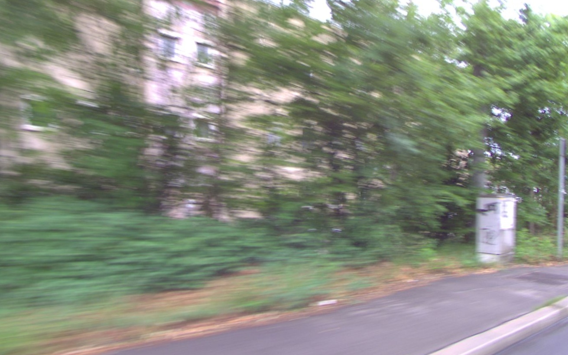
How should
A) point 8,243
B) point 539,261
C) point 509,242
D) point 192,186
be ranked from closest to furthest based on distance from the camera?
point 8,243, point 192,186, point 539,261, point 509,242

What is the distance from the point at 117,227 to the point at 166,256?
2.79ft

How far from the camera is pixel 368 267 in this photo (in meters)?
6.98

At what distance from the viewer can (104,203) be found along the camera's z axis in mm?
6997

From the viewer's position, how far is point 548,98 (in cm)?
1040

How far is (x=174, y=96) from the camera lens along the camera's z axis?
246 inches

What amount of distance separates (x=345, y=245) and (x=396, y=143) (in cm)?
202

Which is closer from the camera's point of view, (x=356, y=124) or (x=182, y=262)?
(x=182, y=262)

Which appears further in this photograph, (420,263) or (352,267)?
(420,263)

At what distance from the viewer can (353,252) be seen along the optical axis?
7143 millimetres

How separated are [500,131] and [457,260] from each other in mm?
4236

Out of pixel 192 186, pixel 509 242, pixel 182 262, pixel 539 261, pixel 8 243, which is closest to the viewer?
pixel 8 243

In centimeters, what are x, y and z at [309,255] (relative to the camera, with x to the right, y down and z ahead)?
(41, 121, 685)

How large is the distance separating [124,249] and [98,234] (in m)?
0.34

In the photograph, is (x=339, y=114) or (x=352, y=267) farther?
(x=339, y=114)

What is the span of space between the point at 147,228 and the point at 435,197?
24.6 ft

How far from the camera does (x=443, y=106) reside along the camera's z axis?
26.5ft

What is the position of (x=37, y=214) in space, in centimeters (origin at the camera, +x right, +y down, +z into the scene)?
(-292, 42, 504)

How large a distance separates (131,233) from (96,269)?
642mm

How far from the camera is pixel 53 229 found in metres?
5.04

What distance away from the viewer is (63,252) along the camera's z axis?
4.73 meters

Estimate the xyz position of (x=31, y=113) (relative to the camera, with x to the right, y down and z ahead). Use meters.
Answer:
(-3.41, -0.83, 5.82)

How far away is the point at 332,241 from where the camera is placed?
24.5 feet
